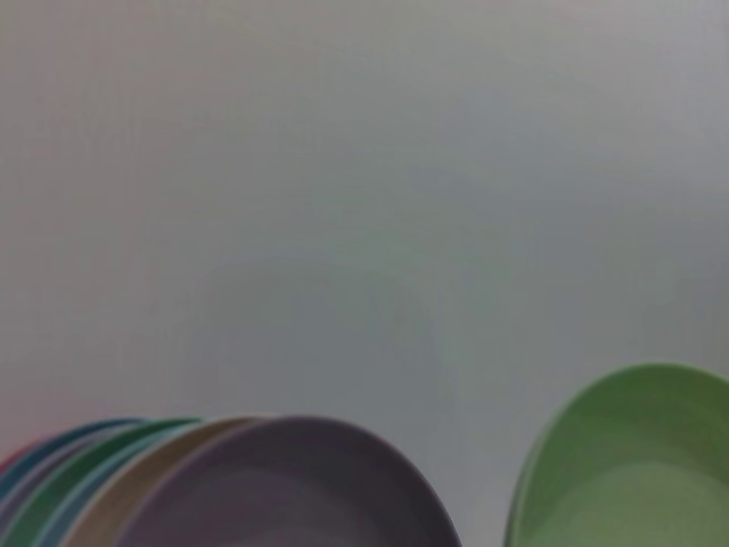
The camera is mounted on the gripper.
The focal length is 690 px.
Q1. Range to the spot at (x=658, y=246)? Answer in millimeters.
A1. ~651 mm

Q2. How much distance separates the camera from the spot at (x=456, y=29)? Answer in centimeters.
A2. ~60.7 cm

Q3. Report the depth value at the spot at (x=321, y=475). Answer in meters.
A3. ~0.308 m

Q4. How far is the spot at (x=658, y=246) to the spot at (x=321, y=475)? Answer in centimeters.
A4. ~46.8 cm

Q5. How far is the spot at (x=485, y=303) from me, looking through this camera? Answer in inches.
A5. ~23.1 in

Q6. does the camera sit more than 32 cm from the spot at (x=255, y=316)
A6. yes

